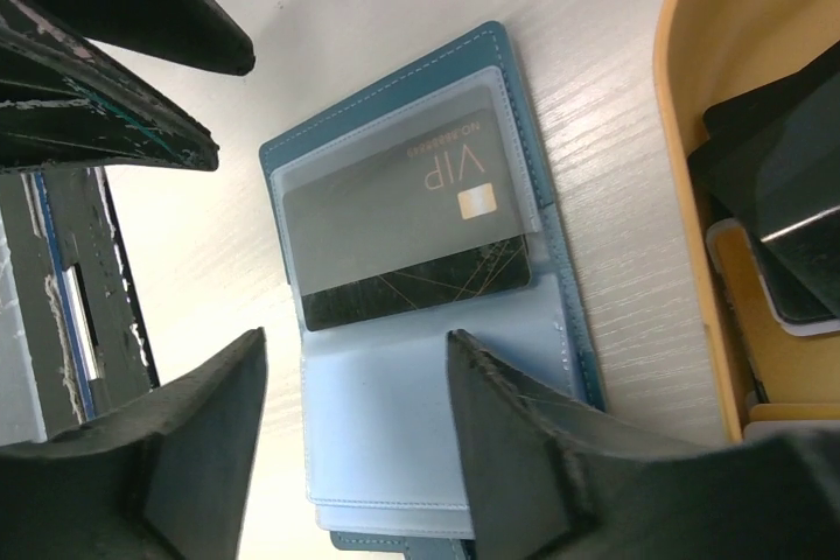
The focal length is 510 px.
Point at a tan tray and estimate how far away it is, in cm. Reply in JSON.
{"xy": [732, 43], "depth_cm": 11.7}
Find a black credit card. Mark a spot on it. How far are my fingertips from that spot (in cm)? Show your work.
Where the fingertips would meet: at (354, 338), depth ≈ 15.0 cm
Black credit card: at (405, 228), depth ≈ 16.4 cm
Ahead = object depth − fingertip depth = 16.4 − 15.0 = 1.4 cm
Right of the fingertips ≈ 1.6 cm
Down from the fingertips ≈ -3.4 cm
Total distance = √(ahead² + right² + down²) = √(1.4² + 1.6² + (-3.4)²) = 4.0 cm
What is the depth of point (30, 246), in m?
0.319
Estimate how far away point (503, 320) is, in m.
0.147
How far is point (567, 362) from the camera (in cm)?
13.6
